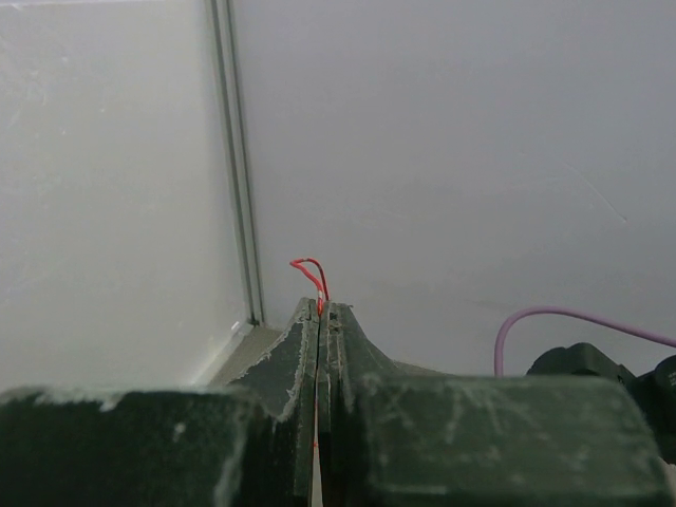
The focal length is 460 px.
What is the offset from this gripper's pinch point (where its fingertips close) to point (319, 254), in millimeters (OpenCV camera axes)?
(-29, -18, 681)

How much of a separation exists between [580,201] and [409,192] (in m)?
0.241

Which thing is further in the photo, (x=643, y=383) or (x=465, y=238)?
(x=465, y=238)

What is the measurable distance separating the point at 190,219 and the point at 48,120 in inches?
10.67

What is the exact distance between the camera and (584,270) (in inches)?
26.71

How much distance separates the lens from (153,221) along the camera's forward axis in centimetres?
63.3

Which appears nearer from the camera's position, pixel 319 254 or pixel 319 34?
pixel 319 34

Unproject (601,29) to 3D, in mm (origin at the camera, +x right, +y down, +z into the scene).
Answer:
(311, -265, 536)

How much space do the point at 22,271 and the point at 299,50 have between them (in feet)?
1.521

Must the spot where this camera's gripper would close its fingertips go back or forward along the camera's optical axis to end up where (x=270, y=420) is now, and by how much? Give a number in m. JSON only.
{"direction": "back", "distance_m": 0.108}

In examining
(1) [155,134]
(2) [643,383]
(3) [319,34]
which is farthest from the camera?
(3) [319,34]

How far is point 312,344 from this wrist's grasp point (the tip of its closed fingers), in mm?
45

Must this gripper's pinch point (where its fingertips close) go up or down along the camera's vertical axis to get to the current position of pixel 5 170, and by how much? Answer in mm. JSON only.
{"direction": "up", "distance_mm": 98}

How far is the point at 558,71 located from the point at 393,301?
441 mm

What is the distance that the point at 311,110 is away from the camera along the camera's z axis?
0.706m

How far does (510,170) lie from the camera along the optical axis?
647 mm

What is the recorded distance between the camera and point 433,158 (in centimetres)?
67.7

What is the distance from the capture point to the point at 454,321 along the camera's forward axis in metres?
0.798

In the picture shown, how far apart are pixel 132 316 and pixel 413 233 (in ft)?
1.447

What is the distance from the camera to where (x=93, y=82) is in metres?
0.503

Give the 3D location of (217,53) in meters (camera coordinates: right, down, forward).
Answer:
(-0.183, -0.303, 0.688)

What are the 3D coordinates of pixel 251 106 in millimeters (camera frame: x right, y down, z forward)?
(-139, -238, 736)

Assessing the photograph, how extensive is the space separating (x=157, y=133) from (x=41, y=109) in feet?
0.556

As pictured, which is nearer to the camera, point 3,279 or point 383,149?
point 3,279

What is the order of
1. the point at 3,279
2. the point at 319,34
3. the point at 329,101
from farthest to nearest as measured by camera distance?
the point at 329,101 → the point at 319,34 → the point at 3,279

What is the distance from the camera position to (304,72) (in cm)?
68.1

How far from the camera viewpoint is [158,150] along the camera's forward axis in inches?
24.31
